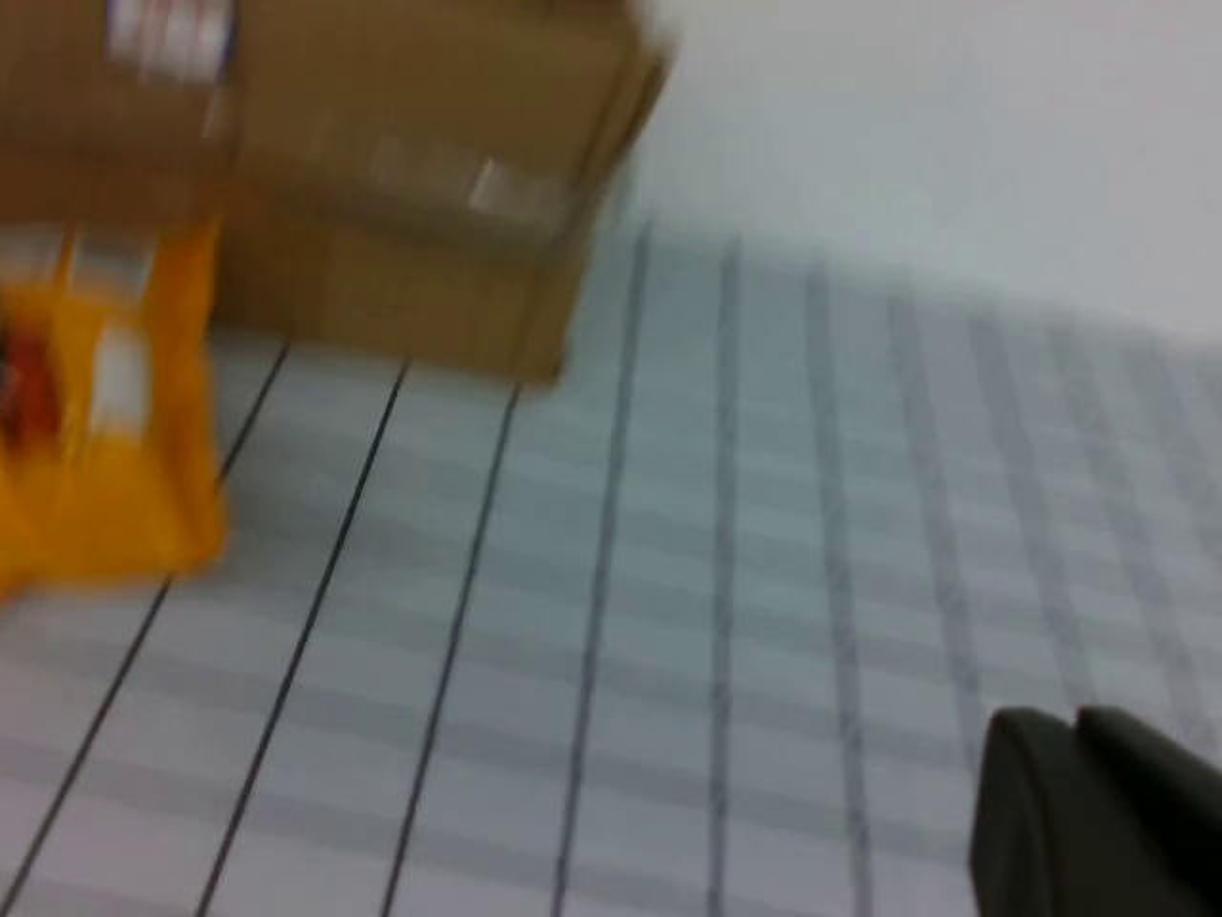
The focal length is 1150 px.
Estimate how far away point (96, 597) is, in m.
0.371
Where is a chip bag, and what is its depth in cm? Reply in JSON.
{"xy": [96, 440], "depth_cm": 31.1}
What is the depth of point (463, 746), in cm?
36.7
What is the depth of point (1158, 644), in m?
0.477
